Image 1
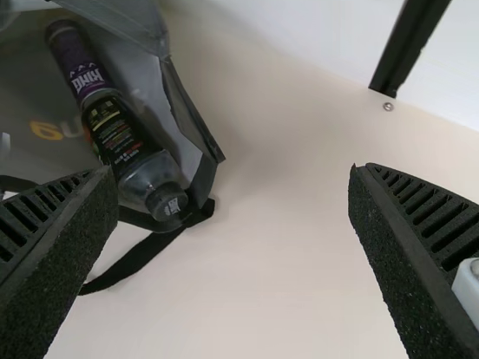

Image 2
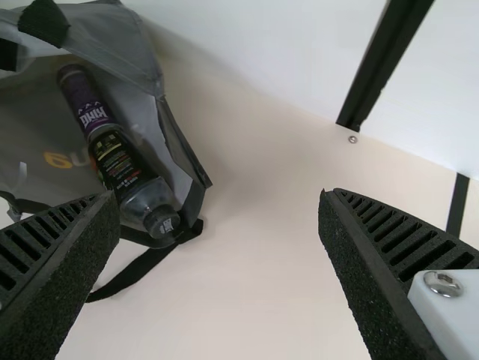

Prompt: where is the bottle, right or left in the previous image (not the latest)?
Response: Left.

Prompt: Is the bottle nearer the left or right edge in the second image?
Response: Left.

